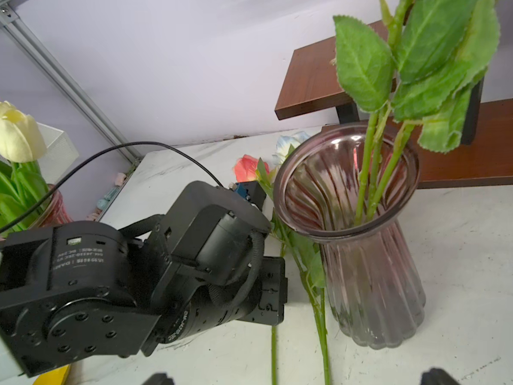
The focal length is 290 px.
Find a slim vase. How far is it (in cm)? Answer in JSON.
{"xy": [368, 256], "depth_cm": 20.7}
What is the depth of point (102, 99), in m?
0.72
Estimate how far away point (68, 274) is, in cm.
16.3
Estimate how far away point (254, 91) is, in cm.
58.0
